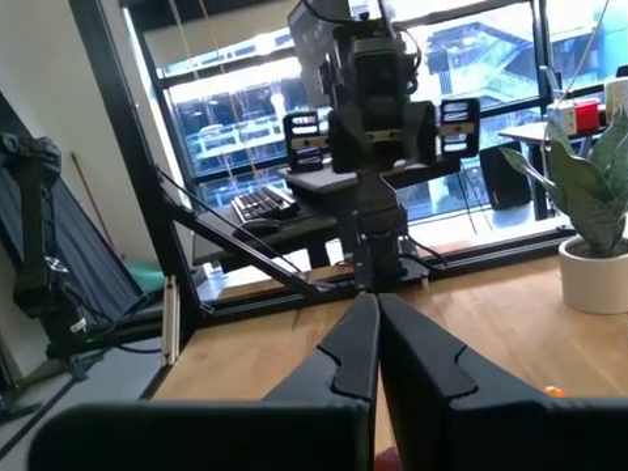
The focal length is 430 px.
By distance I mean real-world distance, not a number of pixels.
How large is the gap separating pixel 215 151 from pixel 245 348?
3.316 m

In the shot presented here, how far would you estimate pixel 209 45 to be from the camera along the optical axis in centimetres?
352.2

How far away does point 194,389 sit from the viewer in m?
0.582

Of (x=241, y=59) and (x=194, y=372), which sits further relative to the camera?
(x=241, y=59)

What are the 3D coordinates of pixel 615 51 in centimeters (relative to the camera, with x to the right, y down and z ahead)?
(245.4, -149.8, 325.0)

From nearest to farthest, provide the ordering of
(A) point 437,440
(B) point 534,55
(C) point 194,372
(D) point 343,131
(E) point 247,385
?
(A) point 437,440 → (D) point 343,131 → (E) point 247,385 → (C) point 194,372 → (B) point 534,55

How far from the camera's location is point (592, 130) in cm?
206.2

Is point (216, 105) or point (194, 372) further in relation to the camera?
point (216, 105)

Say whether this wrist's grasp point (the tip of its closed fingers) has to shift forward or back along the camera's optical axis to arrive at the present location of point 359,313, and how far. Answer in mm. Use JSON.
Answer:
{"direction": "back", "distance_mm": 18}

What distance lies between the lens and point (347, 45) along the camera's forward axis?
42.8 cm

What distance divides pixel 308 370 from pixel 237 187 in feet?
12.595

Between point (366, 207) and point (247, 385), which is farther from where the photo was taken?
point (366, 207)

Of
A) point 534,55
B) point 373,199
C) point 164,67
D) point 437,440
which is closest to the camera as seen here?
point 437,440

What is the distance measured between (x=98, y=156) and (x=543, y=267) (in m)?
3.514

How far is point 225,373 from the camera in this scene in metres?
0.603

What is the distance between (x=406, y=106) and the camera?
1.227 ft

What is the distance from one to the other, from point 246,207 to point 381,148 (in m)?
0.947

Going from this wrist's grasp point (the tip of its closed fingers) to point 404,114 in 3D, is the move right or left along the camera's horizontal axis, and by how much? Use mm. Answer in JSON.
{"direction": "right", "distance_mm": 64}

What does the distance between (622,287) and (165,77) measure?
3.778 metres

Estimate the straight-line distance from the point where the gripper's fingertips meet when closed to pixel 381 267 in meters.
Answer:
0.625

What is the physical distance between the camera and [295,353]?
60.5 centimetres

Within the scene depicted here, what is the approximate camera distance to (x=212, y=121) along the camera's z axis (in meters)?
3.690

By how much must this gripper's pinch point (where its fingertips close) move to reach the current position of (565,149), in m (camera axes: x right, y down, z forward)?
(0.268, -0.116, 0.351)

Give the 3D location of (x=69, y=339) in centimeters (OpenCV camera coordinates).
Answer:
(-44.7, 19.2, 80.3)

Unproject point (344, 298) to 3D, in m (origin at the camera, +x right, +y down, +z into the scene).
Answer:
(0.055, 0.111, 0.739)

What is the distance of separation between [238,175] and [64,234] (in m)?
1.425

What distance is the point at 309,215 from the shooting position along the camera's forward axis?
1101mm
